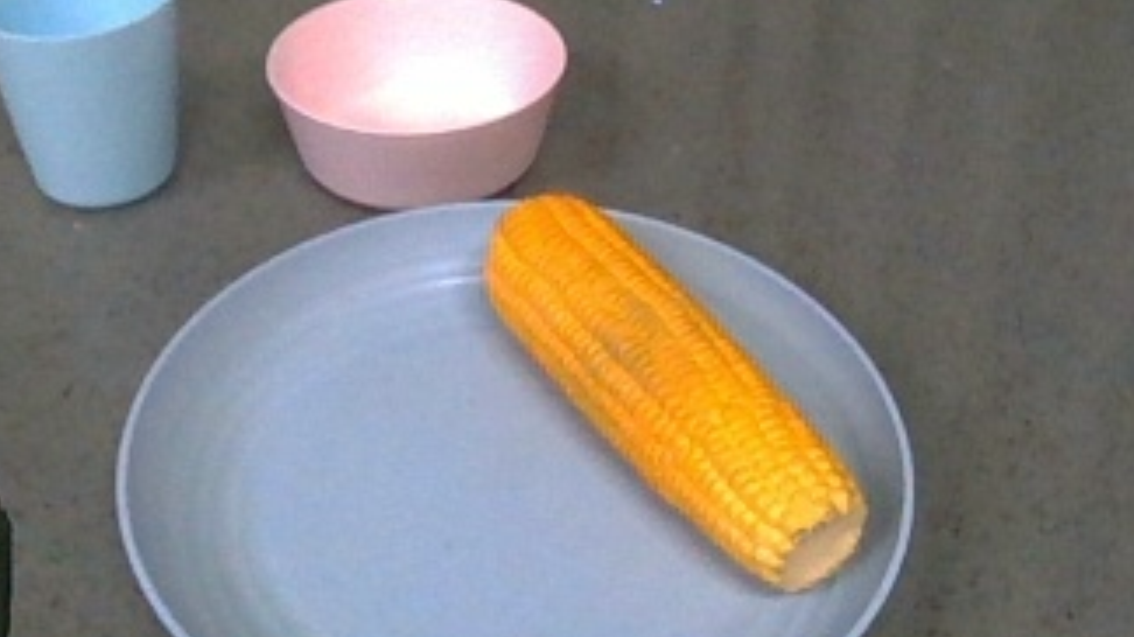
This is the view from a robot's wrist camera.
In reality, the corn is 1.8 inches wide.
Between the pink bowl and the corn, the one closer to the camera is the corn.
